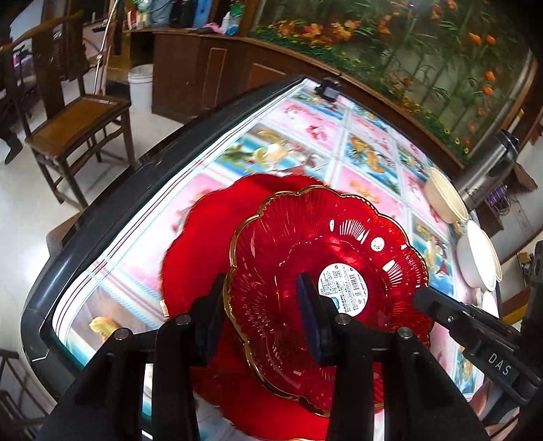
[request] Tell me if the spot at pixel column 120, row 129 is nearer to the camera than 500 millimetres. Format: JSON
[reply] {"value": false}
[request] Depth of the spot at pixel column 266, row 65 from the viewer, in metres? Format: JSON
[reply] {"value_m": 1.081}
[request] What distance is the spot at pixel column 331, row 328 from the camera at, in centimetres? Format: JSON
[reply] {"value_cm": 7.5}
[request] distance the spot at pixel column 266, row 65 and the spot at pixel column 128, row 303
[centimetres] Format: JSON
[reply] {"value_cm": 140.7}
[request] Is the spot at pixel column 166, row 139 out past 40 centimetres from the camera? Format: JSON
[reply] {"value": false}
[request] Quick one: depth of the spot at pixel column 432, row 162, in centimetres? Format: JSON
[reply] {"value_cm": 55.5}
